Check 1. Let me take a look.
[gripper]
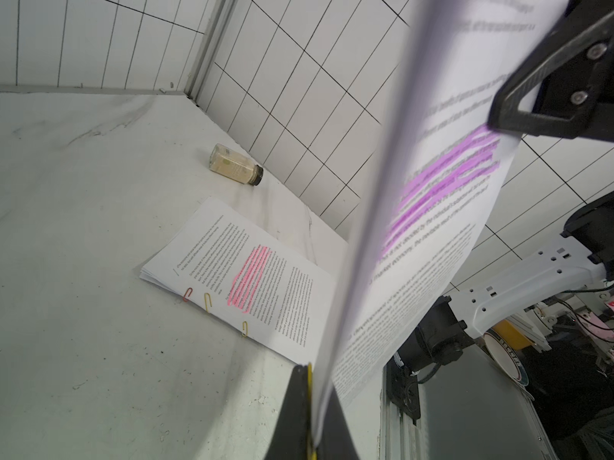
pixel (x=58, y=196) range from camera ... 12.1 in
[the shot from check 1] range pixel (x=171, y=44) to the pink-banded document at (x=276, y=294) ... 22.3 in
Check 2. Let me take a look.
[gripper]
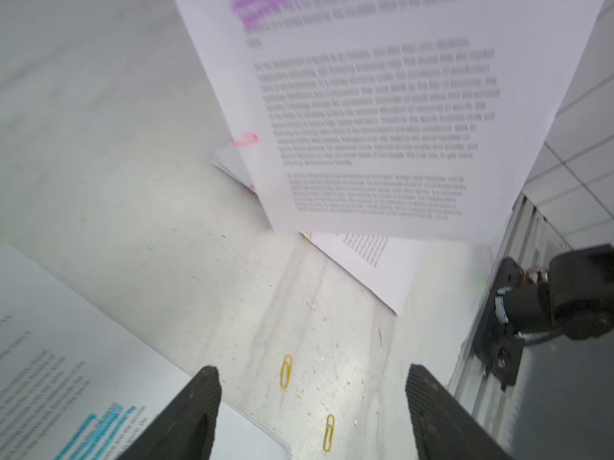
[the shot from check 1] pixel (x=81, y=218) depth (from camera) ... 12.2 in
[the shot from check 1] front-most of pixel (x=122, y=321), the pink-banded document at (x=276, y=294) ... pixel (x=122, y=321)
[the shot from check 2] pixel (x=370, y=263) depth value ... 13.4 in
